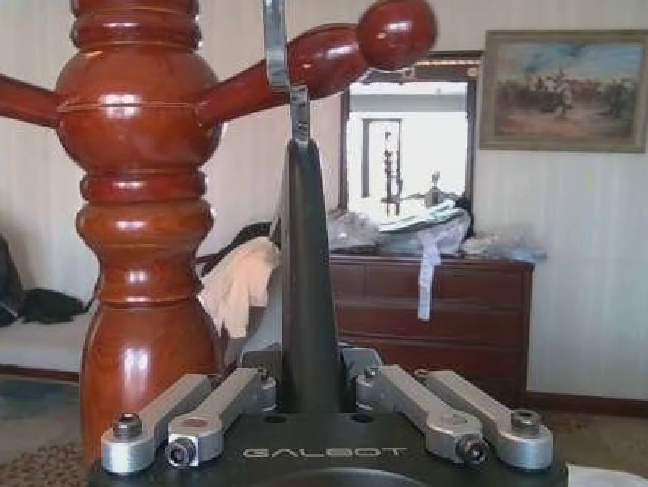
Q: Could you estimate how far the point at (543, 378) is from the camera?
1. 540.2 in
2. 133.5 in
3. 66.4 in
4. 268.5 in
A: 2
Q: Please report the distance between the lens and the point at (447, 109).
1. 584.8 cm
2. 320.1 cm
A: 2
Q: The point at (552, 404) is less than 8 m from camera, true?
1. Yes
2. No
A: 1
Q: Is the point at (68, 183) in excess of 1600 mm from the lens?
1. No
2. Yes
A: 2
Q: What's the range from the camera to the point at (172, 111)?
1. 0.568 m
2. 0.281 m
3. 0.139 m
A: 2
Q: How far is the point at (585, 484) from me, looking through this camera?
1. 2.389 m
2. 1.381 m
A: 2
